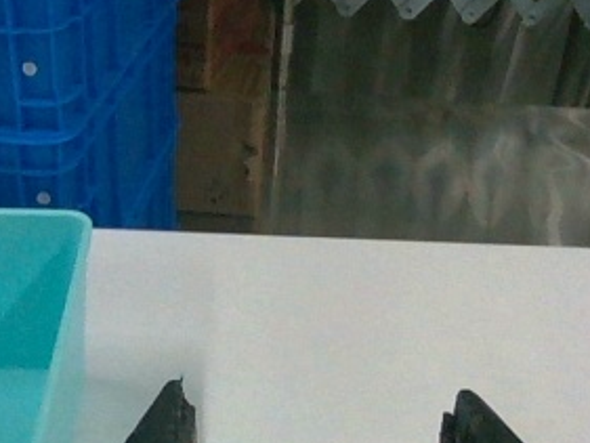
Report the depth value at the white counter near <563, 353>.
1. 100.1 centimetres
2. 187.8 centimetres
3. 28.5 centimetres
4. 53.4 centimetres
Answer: 4
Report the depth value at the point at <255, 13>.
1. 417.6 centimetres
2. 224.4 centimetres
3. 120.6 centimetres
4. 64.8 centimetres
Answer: 3
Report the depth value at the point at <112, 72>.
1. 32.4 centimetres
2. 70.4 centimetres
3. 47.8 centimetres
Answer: 2
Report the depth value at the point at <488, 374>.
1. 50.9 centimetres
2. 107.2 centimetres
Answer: 1
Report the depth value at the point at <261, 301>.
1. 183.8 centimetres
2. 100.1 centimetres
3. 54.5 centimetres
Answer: 3
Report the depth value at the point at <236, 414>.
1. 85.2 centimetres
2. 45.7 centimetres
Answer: 2
